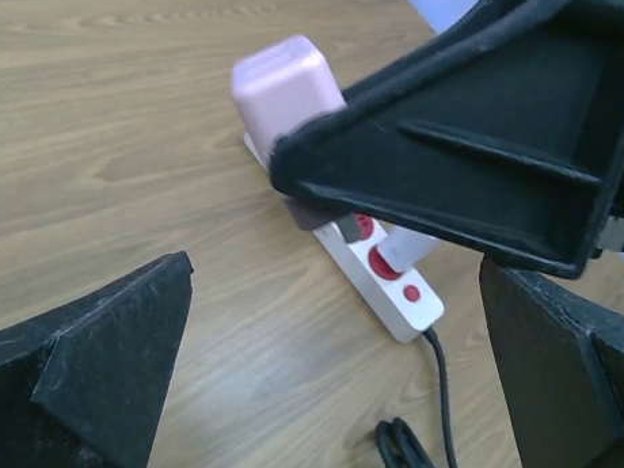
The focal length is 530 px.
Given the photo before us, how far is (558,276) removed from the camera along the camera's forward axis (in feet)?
0.415

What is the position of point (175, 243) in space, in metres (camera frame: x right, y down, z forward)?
(-0.108, 0.007, 0.435)

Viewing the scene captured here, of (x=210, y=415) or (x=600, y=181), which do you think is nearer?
(x=600, y=181)

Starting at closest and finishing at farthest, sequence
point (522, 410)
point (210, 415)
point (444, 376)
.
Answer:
point (522, 410) < point (210, 415) < point (444, 376)

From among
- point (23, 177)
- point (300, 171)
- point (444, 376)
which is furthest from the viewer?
point (444, 376)

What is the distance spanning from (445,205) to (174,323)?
0.255 ft

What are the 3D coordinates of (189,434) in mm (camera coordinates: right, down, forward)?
(-81, 133, 366)

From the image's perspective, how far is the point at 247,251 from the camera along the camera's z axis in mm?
456

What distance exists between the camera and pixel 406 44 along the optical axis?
2.396ft

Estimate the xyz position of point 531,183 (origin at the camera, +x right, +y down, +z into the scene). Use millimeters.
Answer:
(57, -13, 133)

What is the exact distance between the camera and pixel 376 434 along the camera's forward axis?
38.5cm

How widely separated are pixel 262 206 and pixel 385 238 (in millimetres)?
116

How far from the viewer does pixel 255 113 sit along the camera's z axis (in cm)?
13.6

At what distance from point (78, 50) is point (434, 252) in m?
0.392

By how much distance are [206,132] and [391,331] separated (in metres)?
0.251

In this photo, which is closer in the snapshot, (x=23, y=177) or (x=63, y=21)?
(x=23, y=177)

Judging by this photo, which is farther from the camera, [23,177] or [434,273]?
[434,273]

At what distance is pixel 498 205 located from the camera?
135 mm

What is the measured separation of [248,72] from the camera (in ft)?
0.464

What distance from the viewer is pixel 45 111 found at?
0.450m

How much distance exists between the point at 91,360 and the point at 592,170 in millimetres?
117

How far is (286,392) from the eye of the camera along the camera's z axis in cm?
40.6

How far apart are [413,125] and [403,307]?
0.337 m
